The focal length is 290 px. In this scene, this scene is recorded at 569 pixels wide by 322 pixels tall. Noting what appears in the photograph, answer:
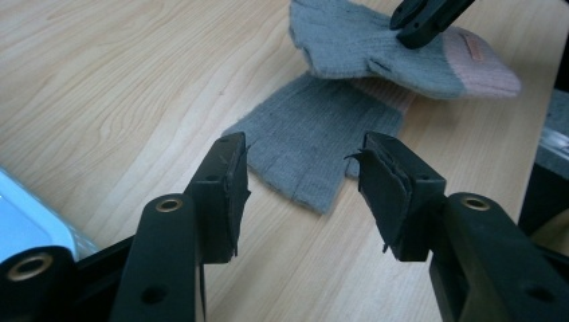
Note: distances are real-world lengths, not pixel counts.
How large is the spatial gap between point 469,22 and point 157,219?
1.185 feet

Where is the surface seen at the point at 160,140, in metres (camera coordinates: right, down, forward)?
(-0.091, -0.015, 0.213)

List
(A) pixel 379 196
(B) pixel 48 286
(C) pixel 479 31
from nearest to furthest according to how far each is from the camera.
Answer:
(B) pixel 48 286 → (A) pixel 379 196 → (C) pixel 479 31

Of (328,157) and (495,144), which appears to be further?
(495,144)

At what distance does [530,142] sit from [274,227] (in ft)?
0.72

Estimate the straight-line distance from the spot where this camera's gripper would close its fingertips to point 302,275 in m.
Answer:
0.09

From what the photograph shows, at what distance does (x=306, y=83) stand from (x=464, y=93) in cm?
11.1

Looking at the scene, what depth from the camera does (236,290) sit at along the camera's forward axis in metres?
0.17

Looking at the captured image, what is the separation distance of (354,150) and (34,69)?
26.8cm

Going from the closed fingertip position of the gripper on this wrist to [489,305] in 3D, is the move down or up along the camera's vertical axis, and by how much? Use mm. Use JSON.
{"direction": "down", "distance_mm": 24}

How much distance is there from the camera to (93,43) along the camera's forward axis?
0.839 feet

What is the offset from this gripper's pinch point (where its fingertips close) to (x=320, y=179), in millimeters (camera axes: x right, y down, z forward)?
(14, 10, 86)

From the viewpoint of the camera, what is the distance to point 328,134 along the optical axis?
0.696ft

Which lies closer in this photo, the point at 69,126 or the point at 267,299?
the point at 267,299

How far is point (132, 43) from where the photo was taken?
0.26 meters

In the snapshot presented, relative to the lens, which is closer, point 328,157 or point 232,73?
point 328,157

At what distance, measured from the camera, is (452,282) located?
2.77 inches

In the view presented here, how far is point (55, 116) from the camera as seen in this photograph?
0.714 feet

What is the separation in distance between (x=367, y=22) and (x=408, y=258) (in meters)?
0.17

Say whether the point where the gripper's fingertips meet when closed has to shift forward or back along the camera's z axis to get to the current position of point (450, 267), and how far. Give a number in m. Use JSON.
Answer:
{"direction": "back", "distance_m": 0.039}

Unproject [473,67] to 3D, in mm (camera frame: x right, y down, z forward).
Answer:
(129, -64, 198)

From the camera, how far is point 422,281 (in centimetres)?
17.8

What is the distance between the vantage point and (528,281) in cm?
5.1

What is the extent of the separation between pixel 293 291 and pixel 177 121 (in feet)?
0.48

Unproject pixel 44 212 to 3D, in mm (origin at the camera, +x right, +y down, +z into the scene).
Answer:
(-84, 18, 101)

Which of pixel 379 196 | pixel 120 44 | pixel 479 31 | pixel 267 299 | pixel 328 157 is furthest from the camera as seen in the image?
pixel 479 31

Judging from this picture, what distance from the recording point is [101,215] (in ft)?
0.60
